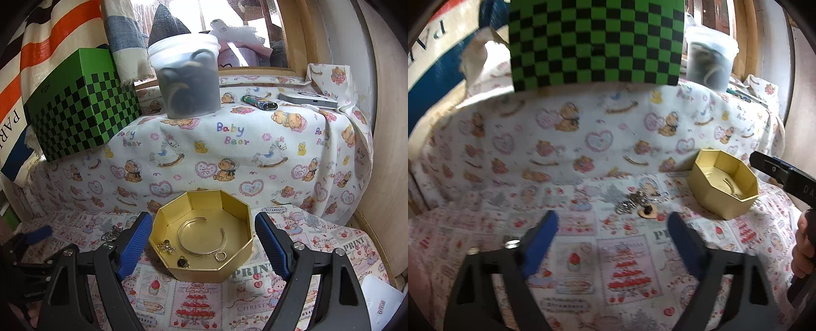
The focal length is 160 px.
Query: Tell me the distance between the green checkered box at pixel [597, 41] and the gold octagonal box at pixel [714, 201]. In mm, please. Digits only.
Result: 228
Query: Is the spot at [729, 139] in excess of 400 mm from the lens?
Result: No
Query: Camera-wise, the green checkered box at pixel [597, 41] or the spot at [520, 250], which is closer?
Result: spot at [520, 250]
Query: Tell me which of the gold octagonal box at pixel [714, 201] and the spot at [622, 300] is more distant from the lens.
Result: gold octagonal box at pixel [714, 201]
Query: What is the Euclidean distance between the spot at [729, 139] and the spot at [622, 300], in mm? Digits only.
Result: 302
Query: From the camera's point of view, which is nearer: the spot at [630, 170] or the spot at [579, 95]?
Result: spot at [579, 95]
